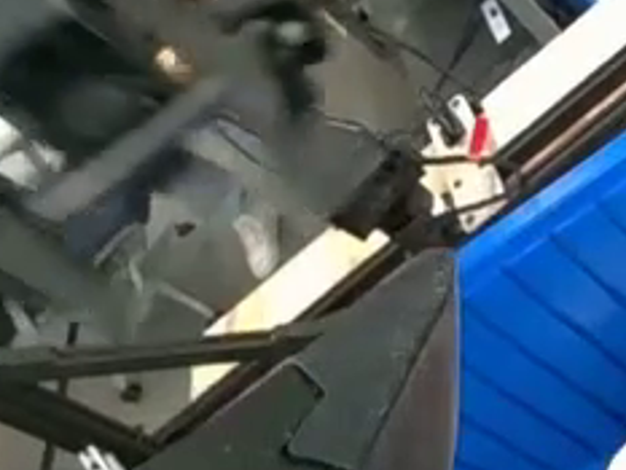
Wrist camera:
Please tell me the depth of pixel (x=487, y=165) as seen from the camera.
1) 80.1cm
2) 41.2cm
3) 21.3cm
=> 1
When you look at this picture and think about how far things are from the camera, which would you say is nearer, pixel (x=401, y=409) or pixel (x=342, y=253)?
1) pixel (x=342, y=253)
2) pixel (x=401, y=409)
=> 2
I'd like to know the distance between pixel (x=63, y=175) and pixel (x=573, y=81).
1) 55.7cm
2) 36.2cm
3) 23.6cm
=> 1
